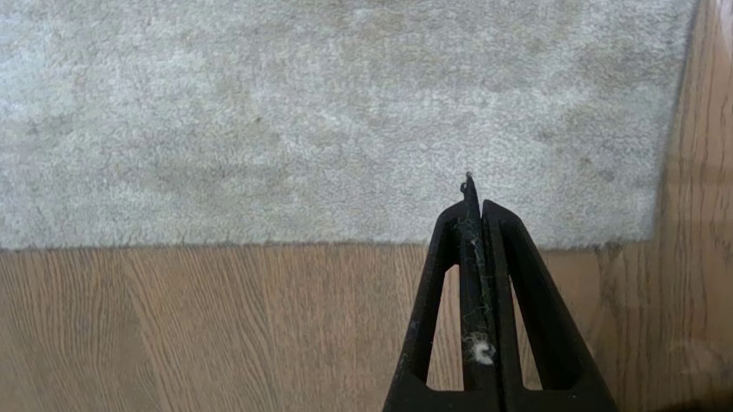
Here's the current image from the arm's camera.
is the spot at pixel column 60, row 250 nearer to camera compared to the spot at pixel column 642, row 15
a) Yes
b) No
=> b
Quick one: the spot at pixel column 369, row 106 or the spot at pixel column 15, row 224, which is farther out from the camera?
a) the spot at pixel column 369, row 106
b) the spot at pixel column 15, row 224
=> b
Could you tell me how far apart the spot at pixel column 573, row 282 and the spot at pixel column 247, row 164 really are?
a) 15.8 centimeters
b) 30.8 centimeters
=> b
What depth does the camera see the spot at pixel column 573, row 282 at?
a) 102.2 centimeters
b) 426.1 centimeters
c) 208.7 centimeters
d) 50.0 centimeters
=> d
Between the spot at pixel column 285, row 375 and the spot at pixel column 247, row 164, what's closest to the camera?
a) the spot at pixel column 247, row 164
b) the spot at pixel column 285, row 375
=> a
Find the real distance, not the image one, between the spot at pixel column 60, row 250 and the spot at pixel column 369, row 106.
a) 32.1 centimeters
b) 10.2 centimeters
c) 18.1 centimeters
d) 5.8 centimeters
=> a
